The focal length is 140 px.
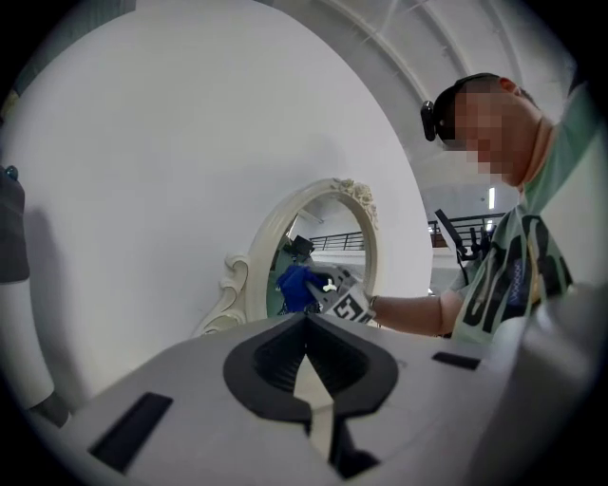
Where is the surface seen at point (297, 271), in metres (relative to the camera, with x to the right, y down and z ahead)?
(-0.018, 0.074, 0.381)

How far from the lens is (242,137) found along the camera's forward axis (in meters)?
0.314

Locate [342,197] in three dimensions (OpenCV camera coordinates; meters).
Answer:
(0.136, -0.166, 0.494)

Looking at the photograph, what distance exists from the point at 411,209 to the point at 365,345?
1368mm

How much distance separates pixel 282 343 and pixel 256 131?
476mm

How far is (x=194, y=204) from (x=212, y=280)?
0.169 m

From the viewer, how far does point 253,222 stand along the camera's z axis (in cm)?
32.7

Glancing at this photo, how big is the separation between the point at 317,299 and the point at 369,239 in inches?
15.06

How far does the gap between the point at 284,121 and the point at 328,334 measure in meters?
0.561

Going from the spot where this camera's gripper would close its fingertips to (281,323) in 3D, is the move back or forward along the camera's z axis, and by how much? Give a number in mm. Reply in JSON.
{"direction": "back", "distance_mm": 21}

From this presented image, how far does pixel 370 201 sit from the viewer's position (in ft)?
1.746

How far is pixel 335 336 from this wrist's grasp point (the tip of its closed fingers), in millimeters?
38

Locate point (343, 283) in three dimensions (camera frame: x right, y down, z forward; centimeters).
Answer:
(8.9, 9.1, 31.7)

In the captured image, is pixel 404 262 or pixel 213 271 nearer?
pixel 213 271

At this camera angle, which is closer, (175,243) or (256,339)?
(256,339)

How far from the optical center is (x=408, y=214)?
976 millimetres

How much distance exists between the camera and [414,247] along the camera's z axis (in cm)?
100.9

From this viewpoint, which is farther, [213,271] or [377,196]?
[377,196]

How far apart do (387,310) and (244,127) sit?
2.051ft

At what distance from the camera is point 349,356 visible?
6.3 cm

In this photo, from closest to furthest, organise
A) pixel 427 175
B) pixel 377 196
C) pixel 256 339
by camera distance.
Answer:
pixel 256 339, pixel 377 196, pixel 427 175

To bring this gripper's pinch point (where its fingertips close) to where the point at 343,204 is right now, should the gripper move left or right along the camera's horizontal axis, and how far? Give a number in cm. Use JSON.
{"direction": "right", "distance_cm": 14.0}

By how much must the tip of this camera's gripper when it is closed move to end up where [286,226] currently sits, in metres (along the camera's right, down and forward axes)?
(-0.053, -0.096, 0.241)

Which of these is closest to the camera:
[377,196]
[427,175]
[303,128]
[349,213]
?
[303,128]

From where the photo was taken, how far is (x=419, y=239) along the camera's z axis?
3.693 feet

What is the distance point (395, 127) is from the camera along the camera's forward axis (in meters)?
3.159

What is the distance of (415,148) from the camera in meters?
3.288
